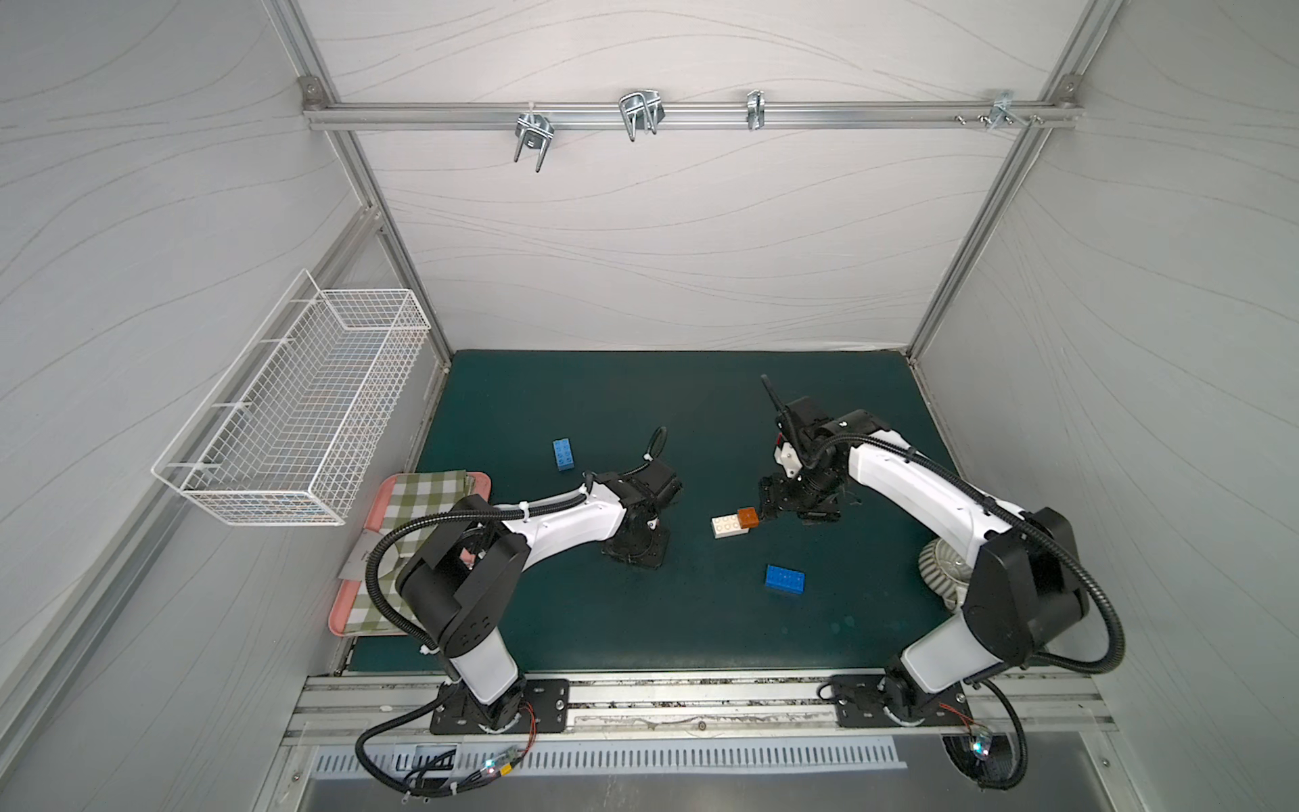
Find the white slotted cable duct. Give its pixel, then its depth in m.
(859, 752), 0.718 m
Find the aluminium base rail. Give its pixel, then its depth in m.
(705, 702), 0.763 m
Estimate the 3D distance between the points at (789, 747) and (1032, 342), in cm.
79.8
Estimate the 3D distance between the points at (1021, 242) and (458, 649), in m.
1.114
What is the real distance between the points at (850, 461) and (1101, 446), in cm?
46.3
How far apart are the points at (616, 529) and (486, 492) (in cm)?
44.4
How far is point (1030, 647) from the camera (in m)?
0.447
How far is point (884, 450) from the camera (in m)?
0.575
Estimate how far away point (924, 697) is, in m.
0.640
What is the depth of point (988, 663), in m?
0.522
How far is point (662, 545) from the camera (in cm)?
80.3
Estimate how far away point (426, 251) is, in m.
1.039
